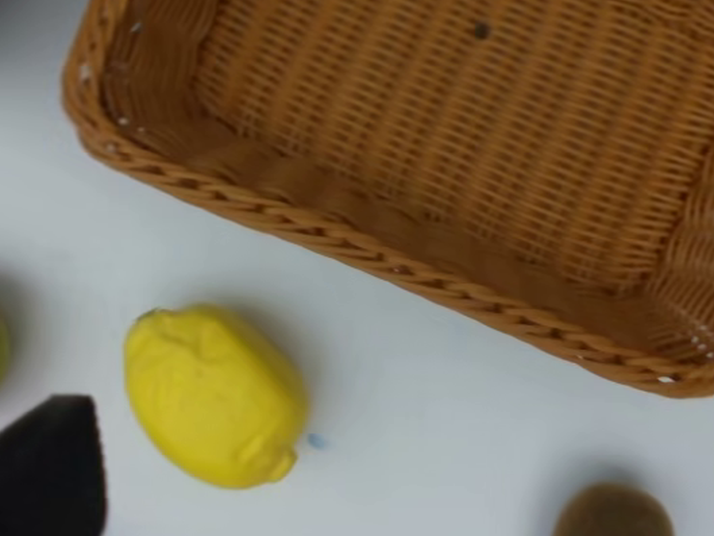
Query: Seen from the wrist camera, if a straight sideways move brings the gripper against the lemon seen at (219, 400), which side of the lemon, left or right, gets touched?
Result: right
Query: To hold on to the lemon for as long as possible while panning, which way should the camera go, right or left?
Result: left
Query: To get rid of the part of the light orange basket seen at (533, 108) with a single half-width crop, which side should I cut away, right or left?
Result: right
